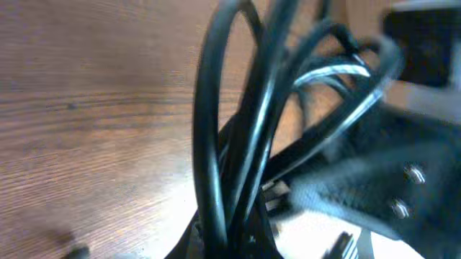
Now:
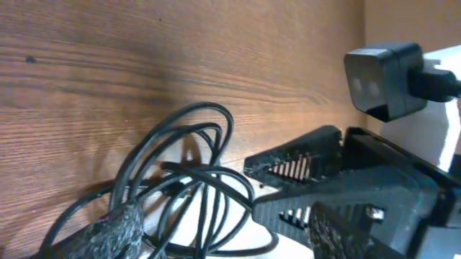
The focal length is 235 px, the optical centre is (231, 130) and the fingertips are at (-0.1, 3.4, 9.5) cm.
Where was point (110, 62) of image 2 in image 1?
[131, 96]
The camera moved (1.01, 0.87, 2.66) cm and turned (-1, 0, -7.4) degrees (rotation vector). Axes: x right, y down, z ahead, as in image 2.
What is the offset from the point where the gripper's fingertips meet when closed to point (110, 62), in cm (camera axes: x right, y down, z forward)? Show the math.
Match in image 1: (131, 96)
Lens distortion: small
Without the rotation = (131, 96) rotated by (1, 0, 7.4) degrees = (136, 79)
Shift in x = 136 - 110 = 26 px
Pixels from centre = 136 - 231 = -95 px
Depth = (focal length * move right - pixels from centre * move ahead) / shift = (235 * 1.01 - (-95) * 2.66) / 26 = (237.35 - (-252.7)) / 26 = 490.05 / 26 = 18.8 cm
Right of the camera = (x - centre x) * depth / focal length = (110 - 231) * 18.8 / 235 = -9.7 cm
Down from the camera = (y - centre y) * depth / focal length = (62 - 130) * 18.8 / 235 = -5.4 cm
Offset = (right, down, depth) - fingertips = (-9.7, -5.4, 18.8) - (-0.1, 3.4, 9.5) = (-9.6, -8.8, 9.3) cm
If I closed now, would that point be between the fingertips? no
